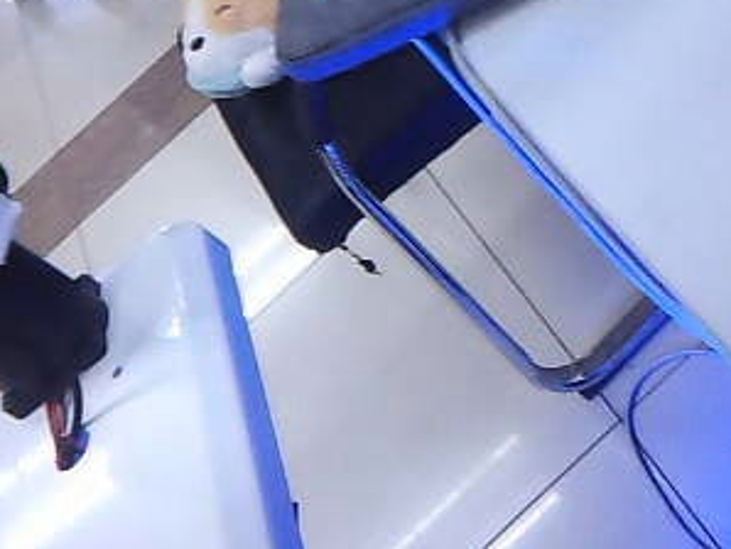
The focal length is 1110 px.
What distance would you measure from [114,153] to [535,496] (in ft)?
4.521

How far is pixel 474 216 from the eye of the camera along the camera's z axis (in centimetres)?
160.6

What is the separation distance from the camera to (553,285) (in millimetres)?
1451

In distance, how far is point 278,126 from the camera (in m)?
1.145

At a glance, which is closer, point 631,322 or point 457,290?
point 457,290

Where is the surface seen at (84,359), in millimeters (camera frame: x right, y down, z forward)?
(-132, 39, 563)

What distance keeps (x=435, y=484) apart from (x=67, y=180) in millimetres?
1325

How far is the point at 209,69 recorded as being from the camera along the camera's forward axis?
1.159 metres

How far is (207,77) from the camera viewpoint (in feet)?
3.828

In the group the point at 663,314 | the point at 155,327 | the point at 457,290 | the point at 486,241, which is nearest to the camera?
the point at 155,327

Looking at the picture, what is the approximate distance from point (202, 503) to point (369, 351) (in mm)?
1127

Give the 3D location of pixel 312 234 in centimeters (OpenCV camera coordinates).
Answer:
(-5.1, -4.0, 110.4)

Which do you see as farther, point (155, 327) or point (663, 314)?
point (663, 314)

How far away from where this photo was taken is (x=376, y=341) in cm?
159.5

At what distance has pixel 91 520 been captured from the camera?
503 mm

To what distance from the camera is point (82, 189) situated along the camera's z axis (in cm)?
237.5

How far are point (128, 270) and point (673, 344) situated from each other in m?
0.837

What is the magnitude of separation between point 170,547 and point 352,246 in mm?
1278

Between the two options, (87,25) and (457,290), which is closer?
(457,290)

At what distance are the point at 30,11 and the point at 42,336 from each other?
8.928 ft

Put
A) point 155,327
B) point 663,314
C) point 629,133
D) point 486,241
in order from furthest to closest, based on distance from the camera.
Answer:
point 486,241 → point 663,314 → point 155,327 → point 629,133

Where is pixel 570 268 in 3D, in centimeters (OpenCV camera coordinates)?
(26.6, -0.6, 144.5)

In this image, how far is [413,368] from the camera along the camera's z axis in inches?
59.93
